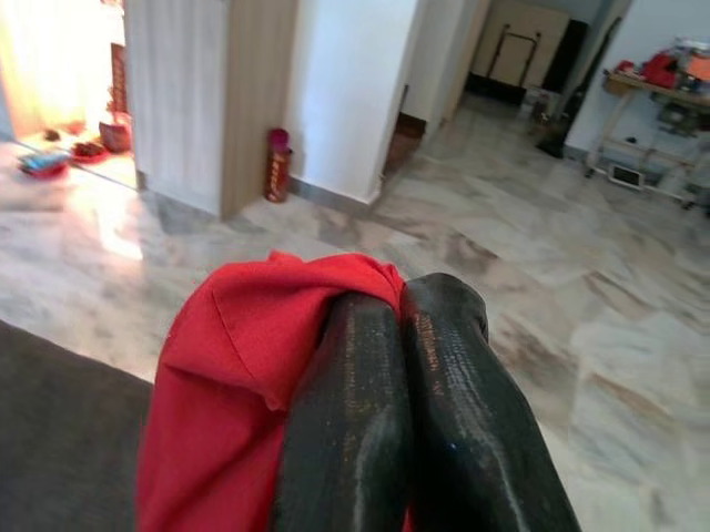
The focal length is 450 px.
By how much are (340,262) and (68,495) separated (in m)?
0.406

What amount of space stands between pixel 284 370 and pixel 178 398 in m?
0.026

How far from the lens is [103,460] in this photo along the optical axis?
15.36 inches

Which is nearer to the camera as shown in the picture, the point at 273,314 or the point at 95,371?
the point at 273,314

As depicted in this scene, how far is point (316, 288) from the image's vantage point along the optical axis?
0.086 metres

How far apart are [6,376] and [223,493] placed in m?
0.472

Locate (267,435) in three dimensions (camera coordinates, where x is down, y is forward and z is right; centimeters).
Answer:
(3.5, 9.2, -1.9)

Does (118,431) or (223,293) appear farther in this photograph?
(118,431)

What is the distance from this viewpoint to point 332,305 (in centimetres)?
8.5

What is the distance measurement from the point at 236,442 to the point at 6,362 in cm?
49.2

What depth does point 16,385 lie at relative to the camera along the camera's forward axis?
0.432m

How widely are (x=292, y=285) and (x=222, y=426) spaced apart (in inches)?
1.33

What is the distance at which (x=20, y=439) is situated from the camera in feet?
1.283

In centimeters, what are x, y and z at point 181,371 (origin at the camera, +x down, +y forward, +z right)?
(2.2, 9.1, -3.6)

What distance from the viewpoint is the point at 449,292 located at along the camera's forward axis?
0.276ft

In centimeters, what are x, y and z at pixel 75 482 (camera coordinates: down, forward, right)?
(18.1, 37.3, -23.6)

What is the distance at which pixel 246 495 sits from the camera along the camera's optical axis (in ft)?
0.309

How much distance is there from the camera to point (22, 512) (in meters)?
0.355

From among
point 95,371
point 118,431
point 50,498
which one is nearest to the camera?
point 50,498

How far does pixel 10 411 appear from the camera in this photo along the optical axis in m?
0.409

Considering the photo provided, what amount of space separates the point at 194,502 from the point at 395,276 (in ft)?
0.206

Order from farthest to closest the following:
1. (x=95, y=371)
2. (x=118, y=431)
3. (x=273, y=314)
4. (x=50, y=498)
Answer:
(x=95, y=371), (x=118, y=431), (x=50, y=498), (x=273, y=314)
